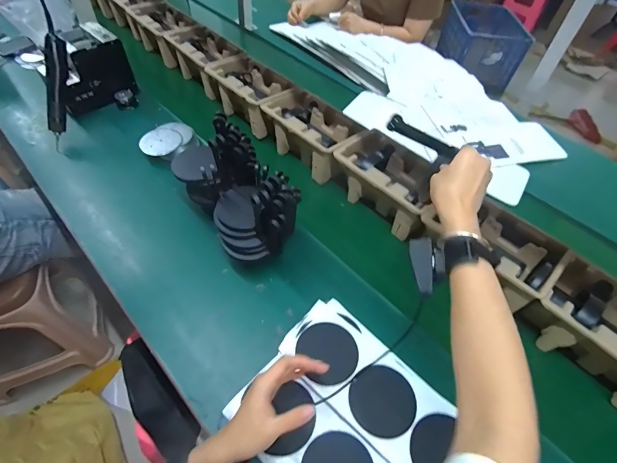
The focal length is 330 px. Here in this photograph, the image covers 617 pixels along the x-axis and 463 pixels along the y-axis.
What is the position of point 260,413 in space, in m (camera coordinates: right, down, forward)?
(-0.054, 0.204, 0.372)

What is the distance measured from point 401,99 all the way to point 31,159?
0.95m

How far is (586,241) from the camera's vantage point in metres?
1.09

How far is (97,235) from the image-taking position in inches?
25.34

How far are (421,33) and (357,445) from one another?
1.43 metres

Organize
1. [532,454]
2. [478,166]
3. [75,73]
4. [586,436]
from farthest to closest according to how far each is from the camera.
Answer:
1. [75,73]
2. [586,436]
3. [478,166]
4. [532,454]

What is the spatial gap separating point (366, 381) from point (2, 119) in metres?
1.04

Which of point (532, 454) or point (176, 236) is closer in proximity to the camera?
point (532, 454)

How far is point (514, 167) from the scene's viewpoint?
856 millimetres

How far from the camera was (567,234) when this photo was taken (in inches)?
44.24

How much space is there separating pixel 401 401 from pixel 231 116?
31.71 inches

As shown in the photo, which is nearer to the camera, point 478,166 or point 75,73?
point 478,166

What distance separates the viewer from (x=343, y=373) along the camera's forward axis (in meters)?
0.49

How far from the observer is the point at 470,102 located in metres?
1.01

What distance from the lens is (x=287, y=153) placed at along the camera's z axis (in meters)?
0.83

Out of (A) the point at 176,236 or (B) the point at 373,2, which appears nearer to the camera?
(A) the point at 176,236

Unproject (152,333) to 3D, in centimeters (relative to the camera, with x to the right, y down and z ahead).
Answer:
(-26.3, 17.2, 56.1)

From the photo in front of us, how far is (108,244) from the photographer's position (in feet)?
2.09

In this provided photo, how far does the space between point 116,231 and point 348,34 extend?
1.07 m

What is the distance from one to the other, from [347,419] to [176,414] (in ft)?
1.19

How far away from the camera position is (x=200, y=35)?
101.8 cm

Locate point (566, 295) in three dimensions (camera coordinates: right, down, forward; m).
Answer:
(0.425, 0.106, 0.546)

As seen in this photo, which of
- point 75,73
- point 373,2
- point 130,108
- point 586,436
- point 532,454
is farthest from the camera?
point 373,2
